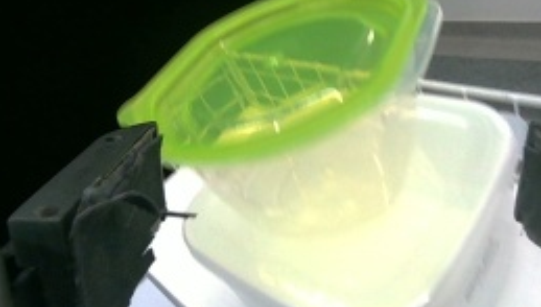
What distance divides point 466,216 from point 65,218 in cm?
12.5

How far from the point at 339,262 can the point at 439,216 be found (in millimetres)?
38

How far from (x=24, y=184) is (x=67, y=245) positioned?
116.8cm

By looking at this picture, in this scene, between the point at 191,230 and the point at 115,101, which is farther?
the point at 115,101

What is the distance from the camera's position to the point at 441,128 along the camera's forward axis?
0.183 metres

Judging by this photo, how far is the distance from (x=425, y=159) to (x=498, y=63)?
157.9 centimetres

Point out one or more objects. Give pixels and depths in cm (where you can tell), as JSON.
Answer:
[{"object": "green-lidded cup", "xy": [297, 115]}, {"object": "white tub", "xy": [404, 278], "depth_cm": 14.2}]

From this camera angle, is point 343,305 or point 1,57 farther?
point 1,57

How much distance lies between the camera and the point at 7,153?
1064mm

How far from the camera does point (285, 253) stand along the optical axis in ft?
0.558

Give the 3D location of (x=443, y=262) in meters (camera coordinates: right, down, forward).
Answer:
(0.054, 0.034, 0.140)

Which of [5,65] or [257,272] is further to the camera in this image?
[5,65]

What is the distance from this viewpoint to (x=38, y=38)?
1033 millimetres

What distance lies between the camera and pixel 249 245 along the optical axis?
0.592 ft

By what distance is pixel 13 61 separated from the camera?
1.017 m

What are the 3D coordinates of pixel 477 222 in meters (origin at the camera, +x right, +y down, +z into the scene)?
(0.069, 0.023, 0.147)

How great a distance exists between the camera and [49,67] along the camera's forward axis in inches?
41.90

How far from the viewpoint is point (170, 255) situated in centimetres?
29.5
